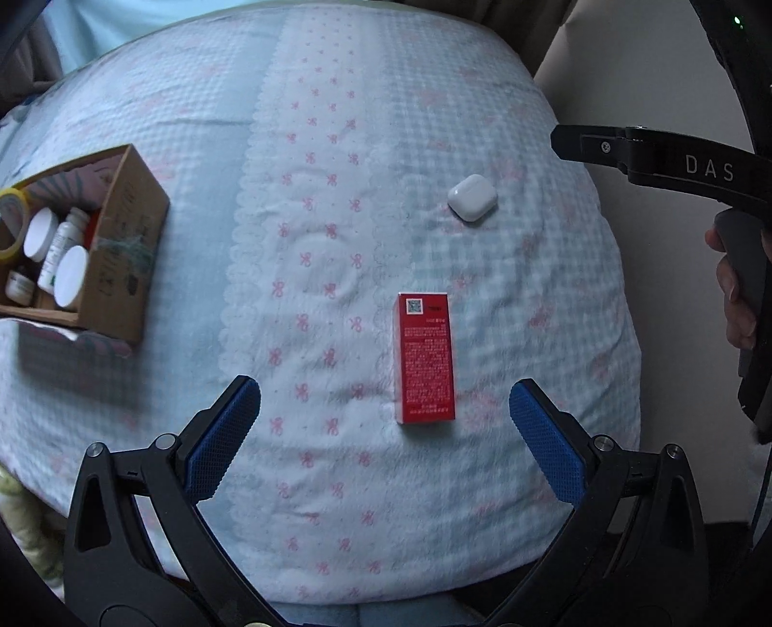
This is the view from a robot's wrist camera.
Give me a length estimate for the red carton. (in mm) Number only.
100
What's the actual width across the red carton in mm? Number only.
44
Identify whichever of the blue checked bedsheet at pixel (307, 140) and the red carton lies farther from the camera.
blue checked bedsheet
